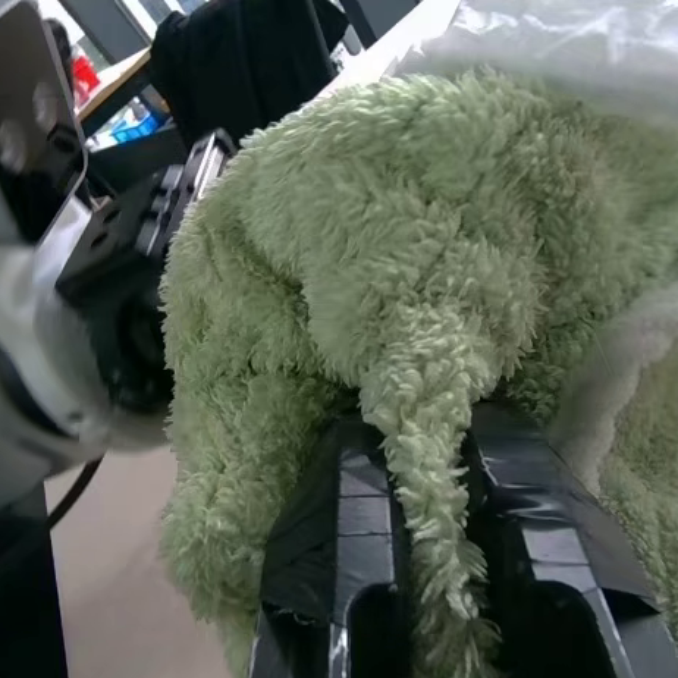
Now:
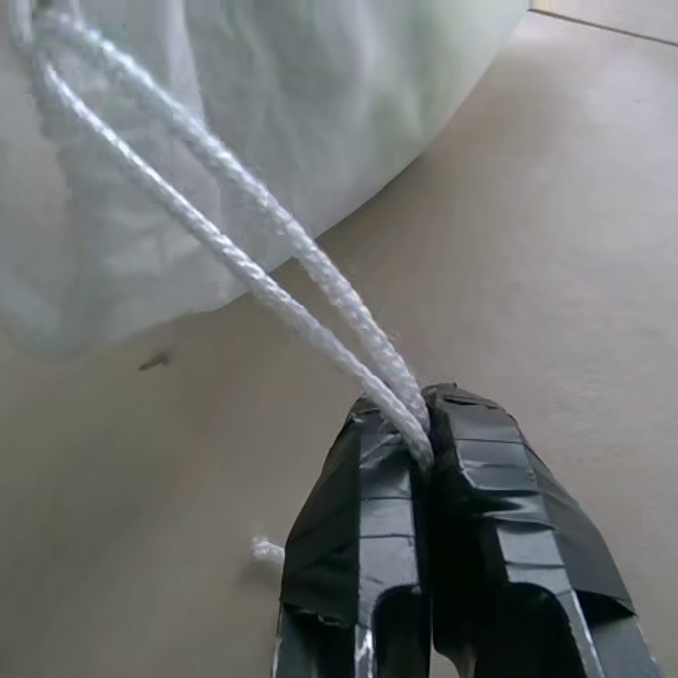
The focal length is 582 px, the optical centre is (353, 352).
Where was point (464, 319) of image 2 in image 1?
out of view
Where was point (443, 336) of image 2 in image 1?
out of view
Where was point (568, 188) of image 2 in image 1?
out of view
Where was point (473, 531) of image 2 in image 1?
on the gripper
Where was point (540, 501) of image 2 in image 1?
on the gripper
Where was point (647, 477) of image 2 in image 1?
out of view
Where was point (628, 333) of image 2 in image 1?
out of view
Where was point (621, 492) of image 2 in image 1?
out of view
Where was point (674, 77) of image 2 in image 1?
out of view
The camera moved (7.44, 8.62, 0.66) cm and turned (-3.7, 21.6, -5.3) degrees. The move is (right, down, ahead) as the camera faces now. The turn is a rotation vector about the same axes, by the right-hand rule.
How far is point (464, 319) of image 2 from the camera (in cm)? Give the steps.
Match in image 1: out of view, so can't triangulate
Estimated depth ≈ 16.6 cm
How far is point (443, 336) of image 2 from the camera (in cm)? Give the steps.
Match in image 1: out of view, so can't triangulate
Estimated depth ≈ 16.3 cm
